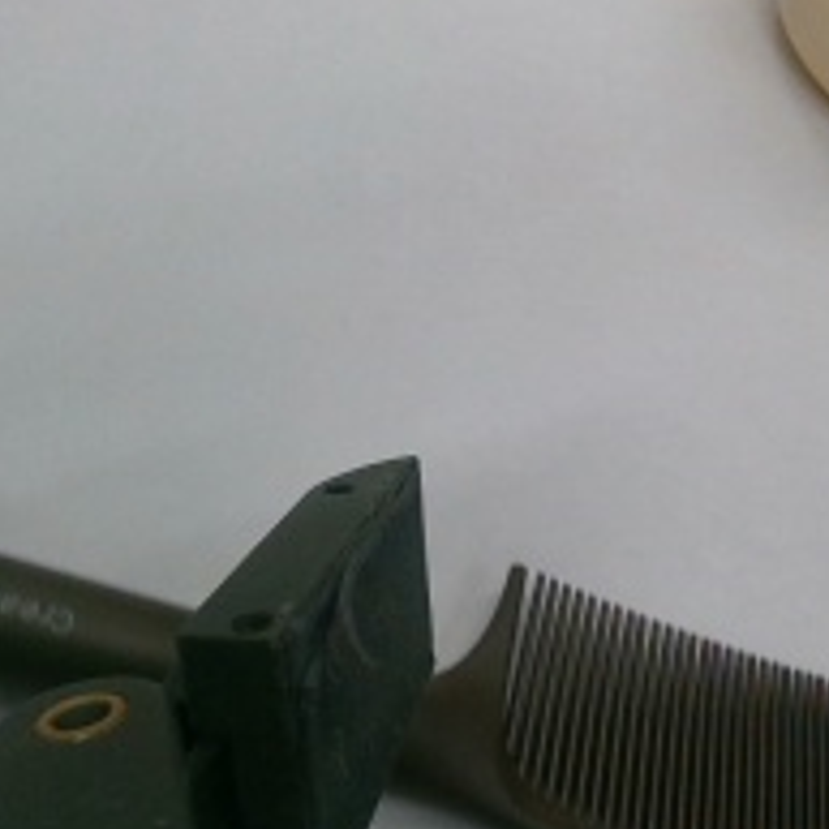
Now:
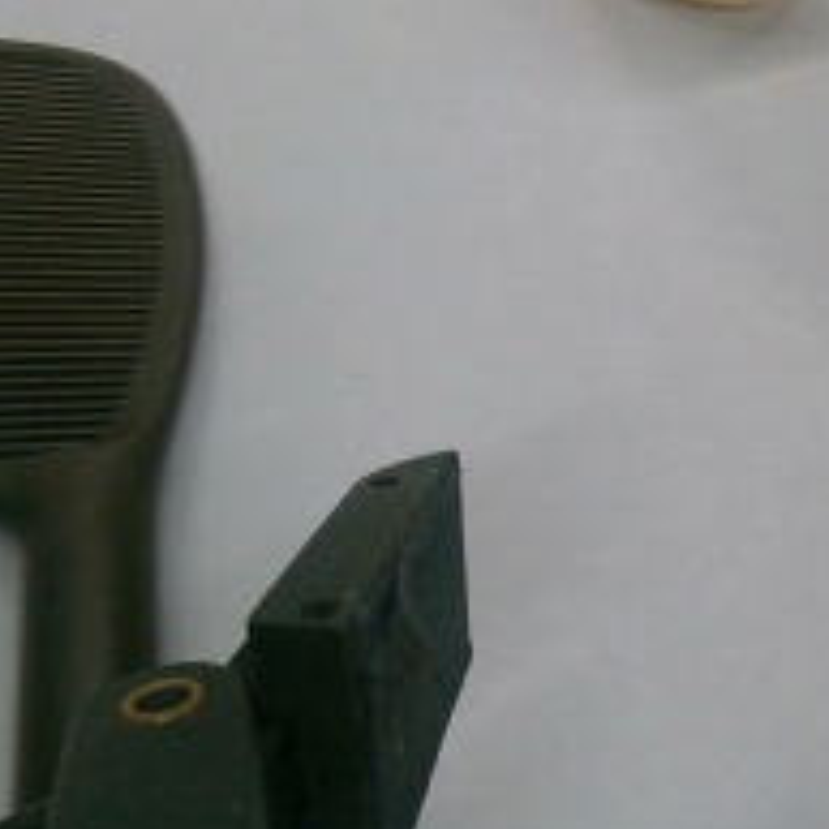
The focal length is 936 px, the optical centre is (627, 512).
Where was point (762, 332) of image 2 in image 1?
out of view
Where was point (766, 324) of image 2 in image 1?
out of view
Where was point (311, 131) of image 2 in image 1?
[577, 291]
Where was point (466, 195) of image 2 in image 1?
[718, 362]
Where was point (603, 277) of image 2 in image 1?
out of view
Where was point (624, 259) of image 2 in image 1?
out of view
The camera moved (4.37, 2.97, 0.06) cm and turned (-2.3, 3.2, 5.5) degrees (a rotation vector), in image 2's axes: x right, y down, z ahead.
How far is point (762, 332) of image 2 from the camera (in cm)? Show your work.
Match in image 1: out of view, so can't triangulate
Depth by eye ≈ 23.7 cm
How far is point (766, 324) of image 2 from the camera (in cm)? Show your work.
Match in image 1: out of view, so can't triangulate
Depth by eye ≈ 23.9 cm
